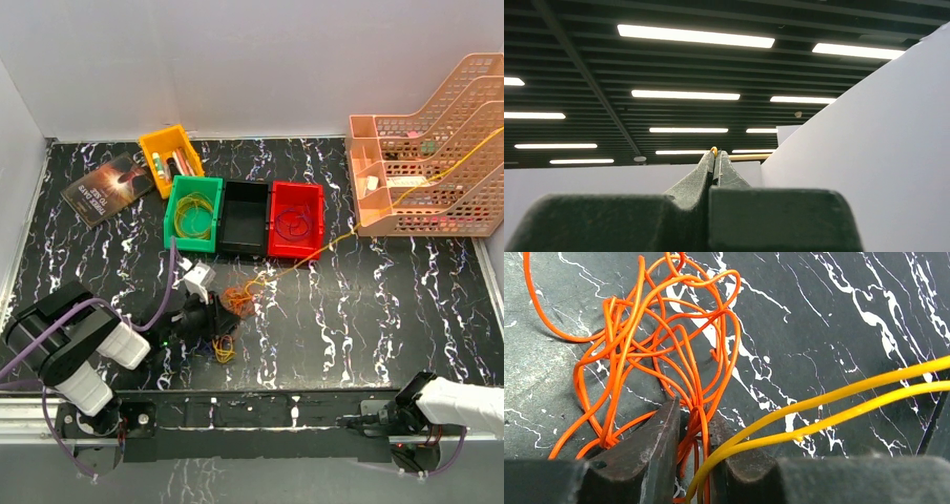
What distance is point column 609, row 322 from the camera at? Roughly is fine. 12 centimetres
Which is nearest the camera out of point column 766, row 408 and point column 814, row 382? Point column 766, row 408
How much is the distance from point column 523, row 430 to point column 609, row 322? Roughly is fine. 5 centimetres
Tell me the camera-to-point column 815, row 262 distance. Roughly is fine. 25 centimetres
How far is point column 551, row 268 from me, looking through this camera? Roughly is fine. 13 centimetres
